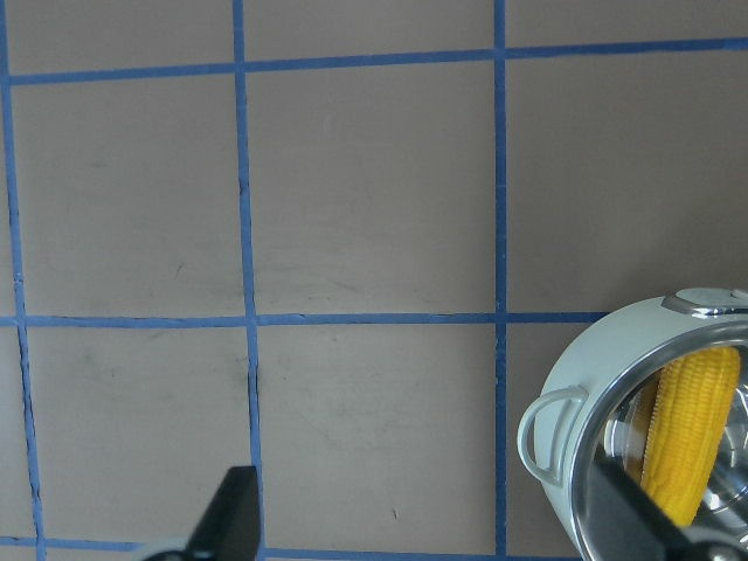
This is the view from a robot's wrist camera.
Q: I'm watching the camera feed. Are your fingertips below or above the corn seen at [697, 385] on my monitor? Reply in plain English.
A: In the picture, the fingertips are below the corn seen at [697, 385].
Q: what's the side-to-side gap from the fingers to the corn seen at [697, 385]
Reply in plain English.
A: Lining my fingers up with the corn takes a sideways move of 9.0 inches right.
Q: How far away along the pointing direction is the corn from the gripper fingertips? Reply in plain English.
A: The approach depth from the fingertips to the corn is about 9.5 inches.
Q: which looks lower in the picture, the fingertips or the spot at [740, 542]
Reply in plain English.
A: In the picture, the spot at [740, 542] appears lower than the fingertips.
